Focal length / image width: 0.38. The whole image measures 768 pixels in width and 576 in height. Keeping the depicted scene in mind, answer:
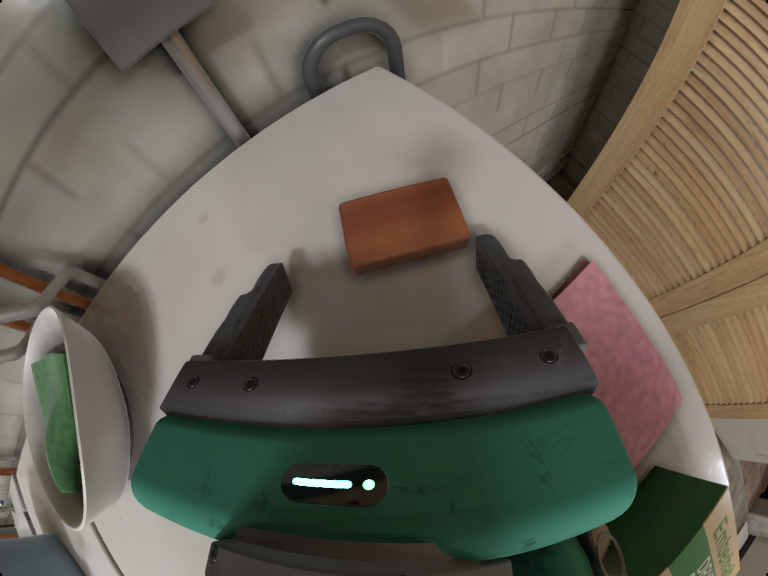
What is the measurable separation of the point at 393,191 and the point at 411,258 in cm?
4.2

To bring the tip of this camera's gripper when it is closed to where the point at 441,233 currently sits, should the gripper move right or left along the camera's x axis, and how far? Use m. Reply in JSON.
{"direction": "right", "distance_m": 0.034}

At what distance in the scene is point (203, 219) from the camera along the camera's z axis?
0.204 m

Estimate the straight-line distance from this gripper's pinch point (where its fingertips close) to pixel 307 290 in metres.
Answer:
0.050

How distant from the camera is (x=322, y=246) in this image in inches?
7.06

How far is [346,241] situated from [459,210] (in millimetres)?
67

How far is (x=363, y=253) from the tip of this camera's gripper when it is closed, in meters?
0.011

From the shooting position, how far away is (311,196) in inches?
7.58

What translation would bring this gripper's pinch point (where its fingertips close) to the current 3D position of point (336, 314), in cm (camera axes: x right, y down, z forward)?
(-2.5, 2.8, 1.3)

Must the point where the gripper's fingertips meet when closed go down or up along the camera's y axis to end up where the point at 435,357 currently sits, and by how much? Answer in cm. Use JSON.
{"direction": "down", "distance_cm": 2.8}

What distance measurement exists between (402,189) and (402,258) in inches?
1.70

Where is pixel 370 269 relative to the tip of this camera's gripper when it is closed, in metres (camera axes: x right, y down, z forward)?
(-0.005, 0.002, 0.011)

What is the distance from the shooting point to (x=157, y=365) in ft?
0.566

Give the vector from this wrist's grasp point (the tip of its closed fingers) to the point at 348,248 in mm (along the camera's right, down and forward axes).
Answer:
(-17, -9, 7)

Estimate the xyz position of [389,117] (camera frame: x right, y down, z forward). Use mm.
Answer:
(4, -139, 207)

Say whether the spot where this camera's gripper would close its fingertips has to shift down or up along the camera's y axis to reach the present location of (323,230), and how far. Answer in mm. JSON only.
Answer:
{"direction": "up", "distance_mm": 25}

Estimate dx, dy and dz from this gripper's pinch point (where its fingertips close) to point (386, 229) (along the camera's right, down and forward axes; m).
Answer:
(0.004, -0.020, 0.007)

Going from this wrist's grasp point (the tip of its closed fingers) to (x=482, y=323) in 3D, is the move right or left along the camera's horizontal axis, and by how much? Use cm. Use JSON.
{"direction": "right", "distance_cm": 5.7}

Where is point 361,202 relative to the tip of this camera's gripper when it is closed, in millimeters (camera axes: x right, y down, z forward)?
(-10, -38, 14)

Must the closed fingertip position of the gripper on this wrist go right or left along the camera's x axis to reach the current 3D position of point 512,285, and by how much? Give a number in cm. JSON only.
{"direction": "right", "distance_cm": 5.1}
